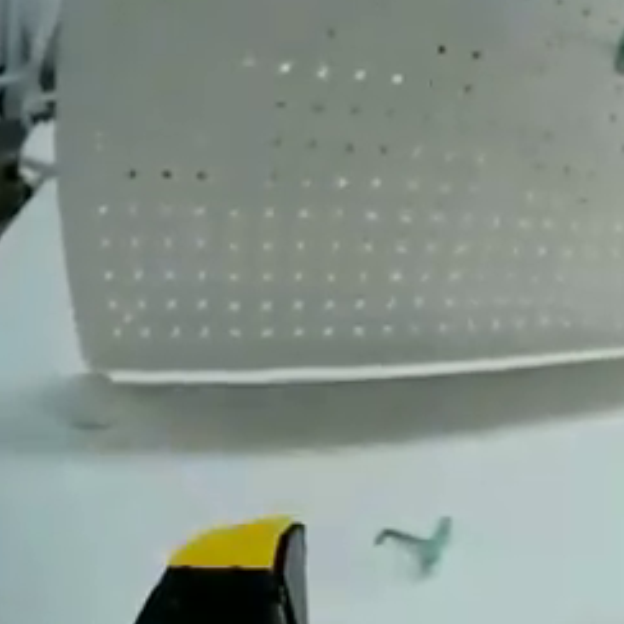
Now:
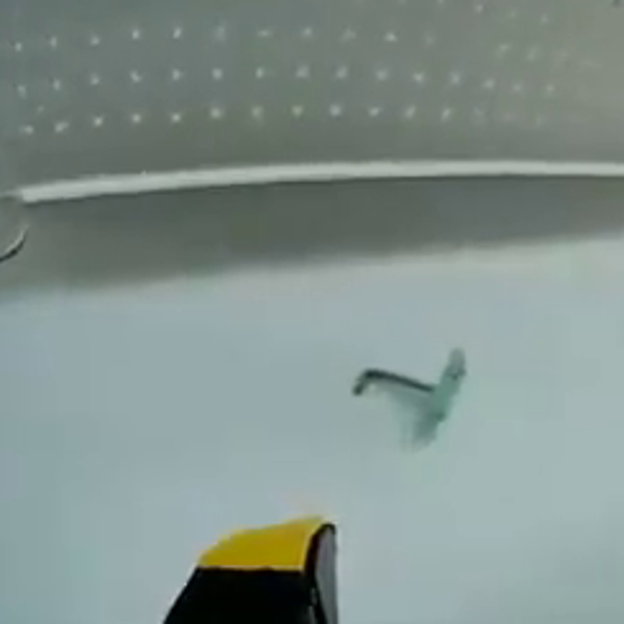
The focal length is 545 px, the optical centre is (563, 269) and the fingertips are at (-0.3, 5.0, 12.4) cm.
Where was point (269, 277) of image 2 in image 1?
[313, 458]
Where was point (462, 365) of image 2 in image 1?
[452, 527]
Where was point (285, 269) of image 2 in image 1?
[325, 452]
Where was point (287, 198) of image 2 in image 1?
[325, 395]
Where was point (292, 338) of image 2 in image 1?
[330, 506]
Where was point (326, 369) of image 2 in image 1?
[352, 528]
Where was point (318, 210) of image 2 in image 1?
[348, 405]
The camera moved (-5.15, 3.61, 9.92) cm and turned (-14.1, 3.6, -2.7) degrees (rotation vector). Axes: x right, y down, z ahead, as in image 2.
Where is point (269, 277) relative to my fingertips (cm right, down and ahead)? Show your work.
Match in image 1: (313, 458)
Lens distortion: too large to triangulate
Depth by eye ~ 25.7 cm
Right of the camera ~ -15.5 cm
Down from the camera ~ 0.4 cm
From the fingertips = (right, down, depth) - fingertips = (-15.5, 0.4, 25.7) - (-0.3, 5.0, 12.4) = (-15.2, -4.6, 13.3) cm
Would the fingertips close on that exact spot? no
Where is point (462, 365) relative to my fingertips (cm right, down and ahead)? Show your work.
Match in image 1: (452, 527)
Lens distortion: too large to triangulate
Depth by eye ~ 25.9 cm
Right of the camera ~ -4.9 cm
Down from the camera ~ 4.7 cm
From the fingertips = (right, down, depth) - fingertips = (-4.9, 4.7, 25.9) - (-0.3, 5.0, 12.4) = (-4.6, -0.3, 13.5) cm
Would the fingertips close on that exact spot? no
